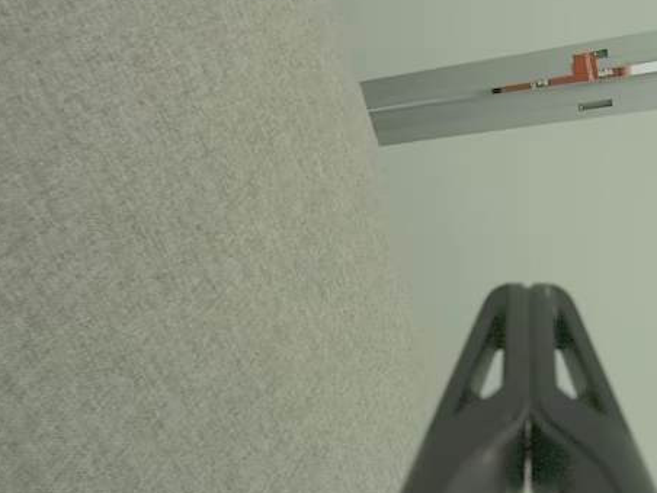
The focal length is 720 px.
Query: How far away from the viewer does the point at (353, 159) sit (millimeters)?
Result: Close to 380 millimeters.
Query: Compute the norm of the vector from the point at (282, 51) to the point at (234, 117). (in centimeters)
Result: Just about 5.8 centimeters.
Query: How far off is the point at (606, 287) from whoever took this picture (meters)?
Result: 0.786 meters, roughly.
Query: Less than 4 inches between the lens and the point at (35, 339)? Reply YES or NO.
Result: NO
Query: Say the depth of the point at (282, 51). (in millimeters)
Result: Roughly 323 millimeters.
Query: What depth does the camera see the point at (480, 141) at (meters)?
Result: About 0.754 meters.
